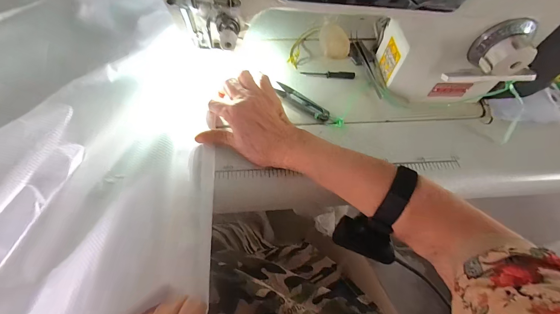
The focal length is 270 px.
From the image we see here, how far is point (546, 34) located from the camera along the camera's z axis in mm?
298

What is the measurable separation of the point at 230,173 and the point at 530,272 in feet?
0.931

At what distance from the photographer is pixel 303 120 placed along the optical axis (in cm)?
36.3

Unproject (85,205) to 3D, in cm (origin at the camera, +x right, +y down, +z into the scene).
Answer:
(-20.7, 5.2, 28.4)

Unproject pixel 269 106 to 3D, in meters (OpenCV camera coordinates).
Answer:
(-0.013, -0.061, 0.322)

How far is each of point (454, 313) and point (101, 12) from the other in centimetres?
58.7

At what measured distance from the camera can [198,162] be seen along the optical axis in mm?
323

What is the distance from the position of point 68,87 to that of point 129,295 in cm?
25.0

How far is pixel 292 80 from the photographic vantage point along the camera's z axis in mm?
400

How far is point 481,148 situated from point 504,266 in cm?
19.3

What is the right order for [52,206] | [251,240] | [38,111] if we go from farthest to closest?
[251,240]
[38,111]
[52,206]

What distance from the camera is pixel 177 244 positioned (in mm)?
269

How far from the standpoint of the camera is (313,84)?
15.72 inches

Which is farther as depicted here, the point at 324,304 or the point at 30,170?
the point at 324,304

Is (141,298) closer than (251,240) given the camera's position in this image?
Yes

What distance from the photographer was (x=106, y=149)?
0.294 m

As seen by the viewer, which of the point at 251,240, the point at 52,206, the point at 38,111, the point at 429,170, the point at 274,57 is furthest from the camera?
the point at 251,240

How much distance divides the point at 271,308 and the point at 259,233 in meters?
0.368

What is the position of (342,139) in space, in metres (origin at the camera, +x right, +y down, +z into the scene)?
(0.085, -0.024, 0.360)

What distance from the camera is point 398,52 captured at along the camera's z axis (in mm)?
358

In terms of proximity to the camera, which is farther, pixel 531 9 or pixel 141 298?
pixel 531 9

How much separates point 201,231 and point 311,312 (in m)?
0.209

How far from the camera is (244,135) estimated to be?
304 mm
